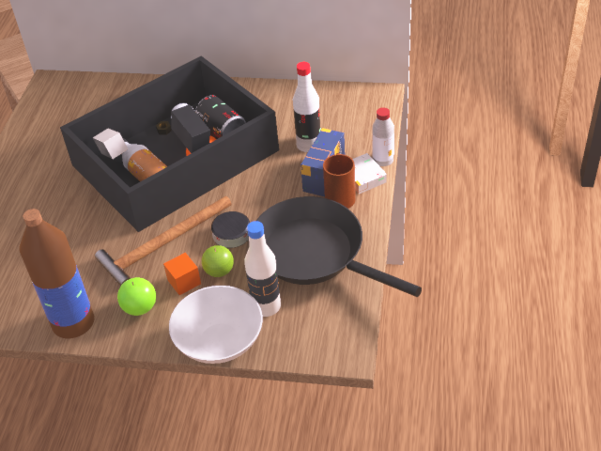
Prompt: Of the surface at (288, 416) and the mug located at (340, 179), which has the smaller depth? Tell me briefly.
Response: The mug located at (340, 179), by the look of it.

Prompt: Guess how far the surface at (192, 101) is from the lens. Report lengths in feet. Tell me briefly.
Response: It's roughly 7.7 feet from the lens.

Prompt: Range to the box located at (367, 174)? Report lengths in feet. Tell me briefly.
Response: Roughly 6.8 feet from the viewpoint.

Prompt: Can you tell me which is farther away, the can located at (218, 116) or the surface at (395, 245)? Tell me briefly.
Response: The surface at (395, 245) sits farther back.

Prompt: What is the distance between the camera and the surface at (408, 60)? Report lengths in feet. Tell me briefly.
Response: Roughly 7.5 feet from the viewpoint.

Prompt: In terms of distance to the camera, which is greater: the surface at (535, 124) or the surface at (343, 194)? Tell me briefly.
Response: The surface at (535, 124) is deeper.

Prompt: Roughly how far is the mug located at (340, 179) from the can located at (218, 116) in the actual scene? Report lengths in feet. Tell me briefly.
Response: About 1.1 feet.

